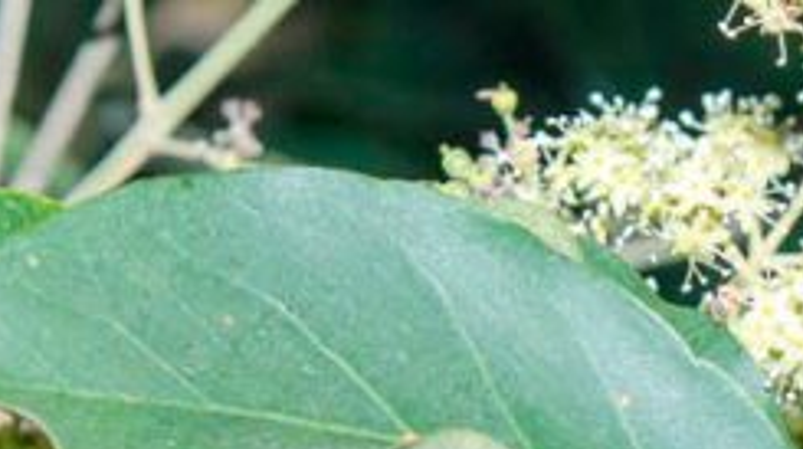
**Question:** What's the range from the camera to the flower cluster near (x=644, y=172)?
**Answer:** 0.455 m

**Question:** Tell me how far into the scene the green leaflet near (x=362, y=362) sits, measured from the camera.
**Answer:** 0.392 m

